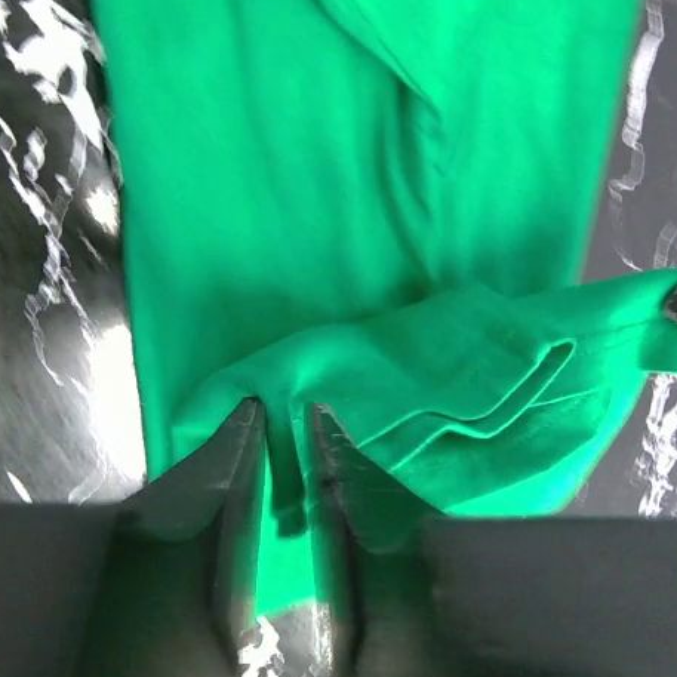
[request] How far are you from the green cloth located at (365,157)? Measure from the fingertips. Report lengths in centimetres.
[reply] Right now, the green cloth located at (365,157) is 11 centimetres from the gripper tips.
